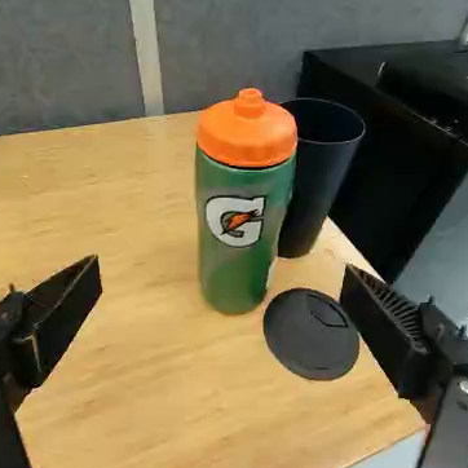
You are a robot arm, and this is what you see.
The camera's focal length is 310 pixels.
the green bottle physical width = 68 mm
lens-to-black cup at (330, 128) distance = 322 mm
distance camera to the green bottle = 189 mm
